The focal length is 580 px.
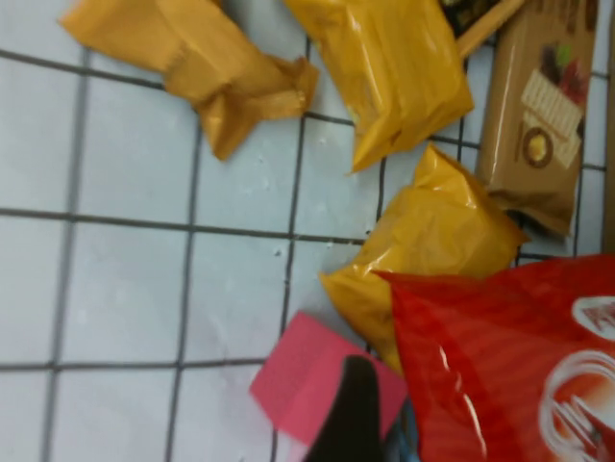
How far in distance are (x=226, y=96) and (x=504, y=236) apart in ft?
0.415

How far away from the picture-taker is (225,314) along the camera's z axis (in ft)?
0.737

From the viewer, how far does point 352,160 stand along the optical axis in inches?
9.79

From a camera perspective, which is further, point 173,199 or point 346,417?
point 173,199

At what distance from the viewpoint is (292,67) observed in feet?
0.761

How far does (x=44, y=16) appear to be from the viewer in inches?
7.66

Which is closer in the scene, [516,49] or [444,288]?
[444,288]

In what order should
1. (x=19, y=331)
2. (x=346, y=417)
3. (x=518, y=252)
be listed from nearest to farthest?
1. (x=346, y=417)
2. (x=19, y=331)
3. (x=518, y=252)

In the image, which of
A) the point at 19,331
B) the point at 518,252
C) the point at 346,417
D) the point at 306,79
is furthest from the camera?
the point at 518,252

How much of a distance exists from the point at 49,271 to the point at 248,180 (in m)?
0.079

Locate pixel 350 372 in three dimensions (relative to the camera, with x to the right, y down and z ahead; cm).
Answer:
(0.8, 2.3, 10.6)

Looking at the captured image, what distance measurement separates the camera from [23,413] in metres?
0.193

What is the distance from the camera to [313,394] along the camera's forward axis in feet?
0.663

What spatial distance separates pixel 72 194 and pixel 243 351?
8.6 cm

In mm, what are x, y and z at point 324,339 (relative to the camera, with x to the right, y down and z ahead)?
(7, 34, 206)

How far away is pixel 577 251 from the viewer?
0.304m

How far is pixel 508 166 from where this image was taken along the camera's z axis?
265 millimetres

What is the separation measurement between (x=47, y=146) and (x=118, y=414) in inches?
3.75

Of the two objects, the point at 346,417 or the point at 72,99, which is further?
the point at 72,99

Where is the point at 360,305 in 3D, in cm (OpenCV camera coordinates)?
(2.1, 2.4, 22.6)

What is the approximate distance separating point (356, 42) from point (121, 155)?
9.5 cm

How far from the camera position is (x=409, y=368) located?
0.204m
